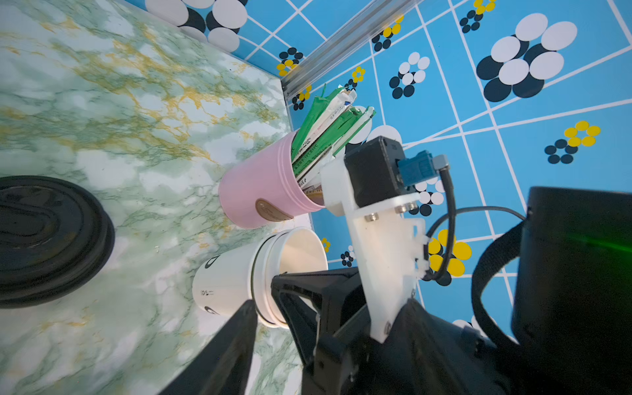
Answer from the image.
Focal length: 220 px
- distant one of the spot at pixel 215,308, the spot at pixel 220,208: the spot at pixel 220,208
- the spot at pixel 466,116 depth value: 37 cm
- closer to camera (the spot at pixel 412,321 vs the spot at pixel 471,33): the spot at pixel 412,321
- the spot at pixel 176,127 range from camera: 31 cm
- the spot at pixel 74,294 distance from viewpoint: 20 cm
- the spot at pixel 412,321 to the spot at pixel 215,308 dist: 23 cm
